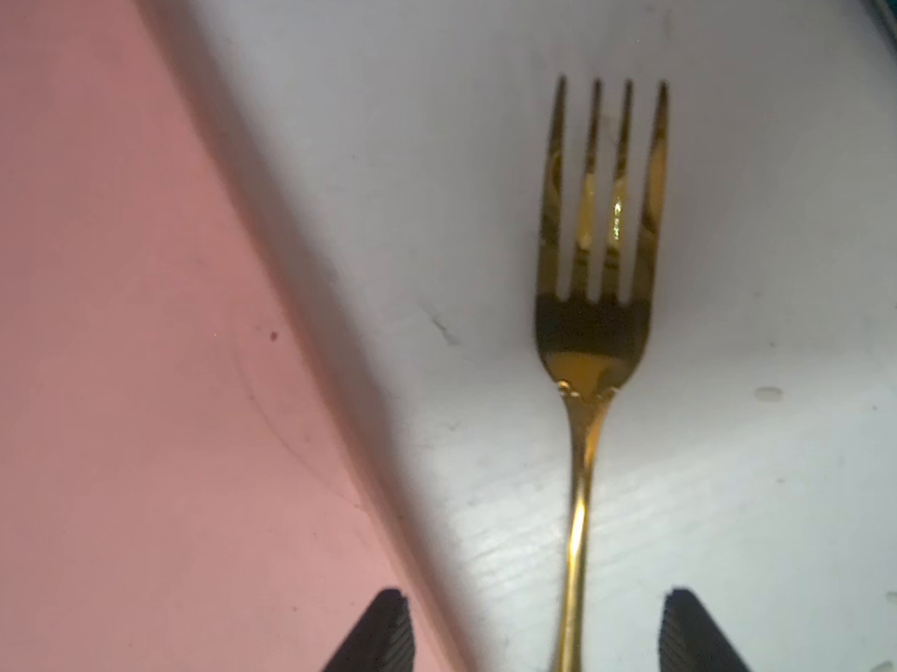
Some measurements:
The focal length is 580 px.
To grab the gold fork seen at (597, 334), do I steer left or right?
right
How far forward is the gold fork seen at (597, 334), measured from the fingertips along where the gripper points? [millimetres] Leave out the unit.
52
